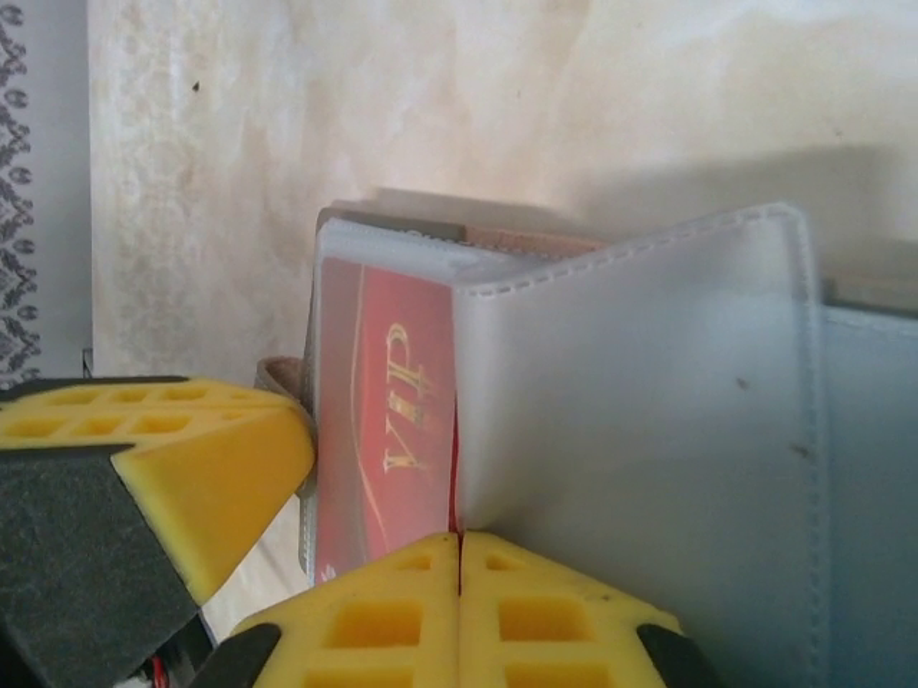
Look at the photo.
If the red card located at (380, 416) were turned to face the frosted sleeve page located at (631, 402), would it be facing to the left or right in the photo?
[a] left [b] right
b
Suppose a depth sensor read the red card located at (380, 416) as exactly as far away as the frosted sleeve page located at (631, 402), and the reading for the frosted sleeve page located at (631, 402) was accurate. Was the reading for the red card located at (380, 416) too high or too low?
[a] too high [b] too low
b
Moving at the same steady speed straight from the camera, which could the gripper reach last, the frosted sleeve page located at (631, 402) or the red card located at (380, 416)?
[a] the red card [b] the frosted sleeve page
a
If a person looks straight into the lens, is the red card located at (380, 416) on their right side relative to the frosted sleeve page located at (631, 402)?
[a] yes [b] no
a
